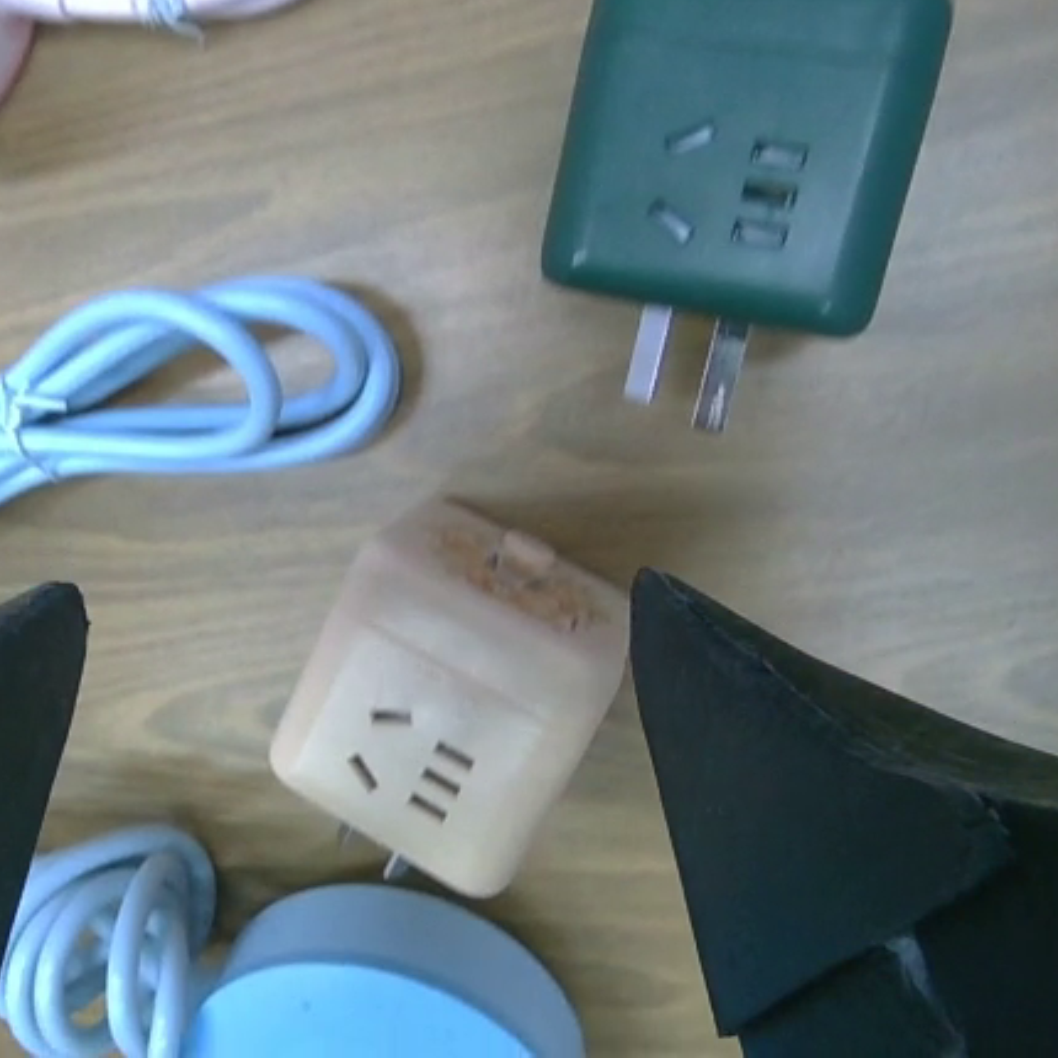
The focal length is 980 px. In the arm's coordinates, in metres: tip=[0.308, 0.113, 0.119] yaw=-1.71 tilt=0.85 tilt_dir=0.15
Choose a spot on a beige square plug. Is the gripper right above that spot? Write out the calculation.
Beige square plug: at (458, 687)
Where the gripper would land: (422, 563)
Error right in the image: about 0.007 m
Error up in the image: about -0.022 m
Image right, in the arm's axes = (cos(yaw), sin(yaw)) = (cos(-1.71), sin(-1.71)) = (-0.139, -0.990)
Image up, in the arm's axes = (-sin(yaw), cos(yaw)) = (0.990, -0.139)
Move = error right * image right + error up * image up = 0.007 * (-0.139, -0.990) + (-0.022) * (0.990, -0.139) = (-0.023, -0.004) m
New position = tip + move = (0.308, 0.113) + (-0.023, -0.004) = (0.285, 0.109) m
Length of the move = sqrt((-0.023)^2 + (-0.004)^2) = 0.023 m
Lined up (within 0.02 m)? 0.023 >= 0.02, so no
